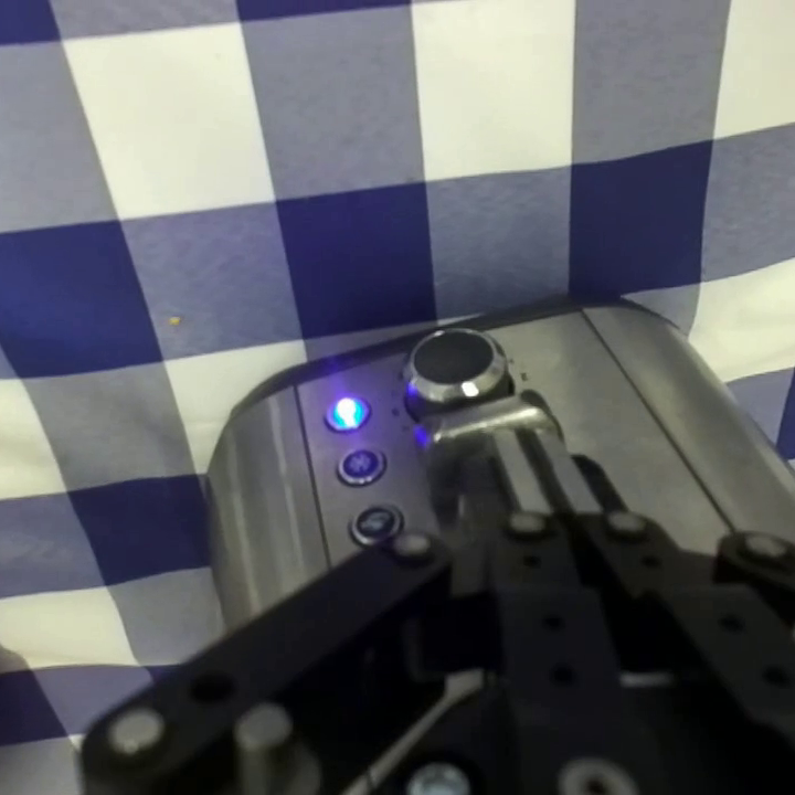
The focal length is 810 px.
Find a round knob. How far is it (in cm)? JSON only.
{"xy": [454, 373], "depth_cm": 19.2}
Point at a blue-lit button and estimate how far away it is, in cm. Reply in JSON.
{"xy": [366, 462], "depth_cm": 19.1}
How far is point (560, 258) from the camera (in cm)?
23.8
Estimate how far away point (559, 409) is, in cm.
19.2
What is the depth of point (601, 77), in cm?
21.0
